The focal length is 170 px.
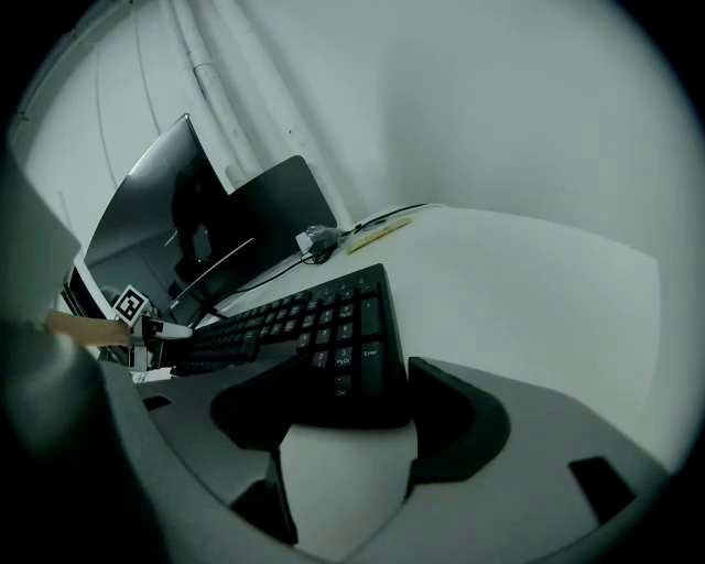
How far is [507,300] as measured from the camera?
0.346ft

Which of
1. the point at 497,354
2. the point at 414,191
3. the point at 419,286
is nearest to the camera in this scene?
the point at 497,354

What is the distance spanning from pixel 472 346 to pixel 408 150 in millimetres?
465

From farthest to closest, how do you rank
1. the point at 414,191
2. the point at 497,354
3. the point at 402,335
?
the point at 414,191 > the point at 402,335 > the point at 497,354

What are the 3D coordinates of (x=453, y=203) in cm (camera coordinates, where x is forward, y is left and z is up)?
(32.5, -22.4, 16.8)

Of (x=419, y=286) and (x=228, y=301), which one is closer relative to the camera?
(x=419, y=286)

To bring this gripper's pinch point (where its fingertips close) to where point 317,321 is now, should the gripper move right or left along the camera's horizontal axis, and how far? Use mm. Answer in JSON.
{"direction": "left", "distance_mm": 21}

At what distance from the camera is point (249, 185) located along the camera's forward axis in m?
0.369

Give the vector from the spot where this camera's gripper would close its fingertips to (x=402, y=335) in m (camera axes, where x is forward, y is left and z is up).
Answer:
(0.024, -0.047, 0.006)

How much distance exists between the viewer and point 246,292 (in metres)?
0.432

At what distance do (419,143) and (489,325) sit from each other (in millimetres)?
412

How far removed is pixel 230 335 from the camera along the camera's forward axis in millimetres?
149

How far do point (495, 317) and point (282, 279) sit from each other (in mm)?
389

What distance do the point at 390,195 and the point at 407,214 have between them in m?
0.237

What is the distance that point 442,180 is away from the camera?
0.321 meters

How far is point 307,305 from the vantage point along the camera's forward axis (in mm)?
136

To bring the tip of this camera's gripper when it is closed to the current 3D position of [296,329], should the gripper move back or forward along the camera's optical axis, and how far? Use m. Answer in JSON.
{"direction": "forward", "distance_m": 0.019}

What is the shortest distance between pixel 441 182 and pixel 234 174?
0.549 m

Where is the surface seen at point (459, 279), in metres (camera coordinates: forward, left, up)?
(0.149, -0.105, -0.002)

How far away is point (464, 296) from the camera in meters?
0.130

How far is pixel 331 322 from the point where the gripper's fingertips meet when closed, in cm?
2.5

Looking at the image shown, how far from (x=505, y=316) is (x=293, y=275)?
364mm

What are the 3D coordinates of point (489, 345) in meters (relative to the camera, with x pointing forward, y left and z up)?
(0.089, -0.091, -0.045)

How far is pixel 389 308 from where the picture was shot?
11.4 cm

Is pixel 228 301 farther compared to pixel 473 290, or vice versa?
pixel 228 301

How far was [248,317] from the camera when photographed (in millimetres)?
155

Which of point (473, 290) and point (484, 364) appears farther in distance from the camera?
point (473, 290)
